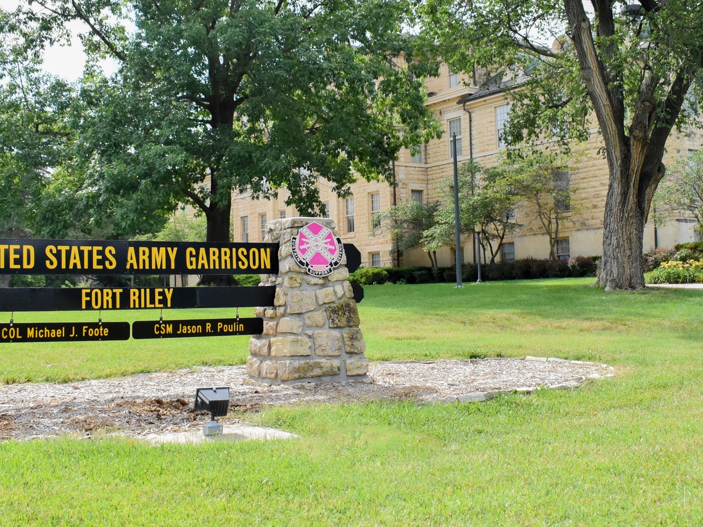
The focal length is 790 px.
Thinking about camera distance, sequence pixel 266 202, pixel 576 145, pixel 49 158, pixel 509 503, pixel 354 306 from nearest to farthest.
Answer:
1. pixel 509 503
2. pixel 354 306
3. pixel 49 158
4. pixel 576 145
5. pixel 266 202

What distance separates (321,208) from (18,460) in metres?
20.4

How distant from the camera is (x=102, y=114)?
21.6 m

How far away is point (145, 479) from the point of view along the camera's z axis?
182 inches

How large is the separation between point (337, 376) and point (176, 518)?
502 cm

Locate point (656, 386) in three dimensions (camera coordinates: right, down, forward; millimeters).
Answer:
(3101, 1245, 8045)

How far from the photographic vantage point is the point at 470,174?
114 feet

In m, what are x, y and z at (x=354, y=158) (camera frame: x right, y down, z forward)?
(0.11, -3.42, 25.44)

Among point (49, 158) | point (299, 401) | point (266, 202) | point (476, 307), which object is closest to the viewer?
point (299, 401)

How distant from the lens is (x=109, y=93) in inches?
866

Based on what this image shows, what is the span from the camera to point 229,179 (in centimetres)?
2293

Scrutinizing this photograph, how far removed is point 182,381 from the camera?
9.45 m

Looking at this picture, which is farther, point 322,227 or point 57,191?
point 57,191

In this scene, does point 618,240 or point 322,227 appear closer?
point 322,227

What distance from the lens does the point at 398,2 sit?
23.4 m

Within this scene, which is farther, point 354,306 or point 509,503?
point 354,306

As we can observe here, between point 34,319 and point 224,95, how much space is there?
9124mm

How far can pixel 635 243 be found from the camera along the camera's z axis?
2095 centimetres

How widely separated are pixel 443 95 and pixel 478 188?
8036 millimetres

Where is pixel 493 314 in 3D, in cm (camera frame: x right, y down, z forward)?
(332, 119, 1844)

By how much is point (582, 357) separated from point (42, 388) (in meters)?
7.20

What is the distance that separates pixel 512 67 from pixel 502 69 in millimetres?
401

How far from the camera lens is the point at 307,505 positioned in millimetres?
4134
